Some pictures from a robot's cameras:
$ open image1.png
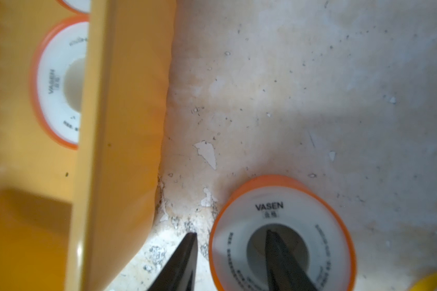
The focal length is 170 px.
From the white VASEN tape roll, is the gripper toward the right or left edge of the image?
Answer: right
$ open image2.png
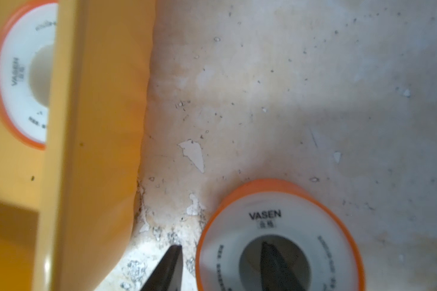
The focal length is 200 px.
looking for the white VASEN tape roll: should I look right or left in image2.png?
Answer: left
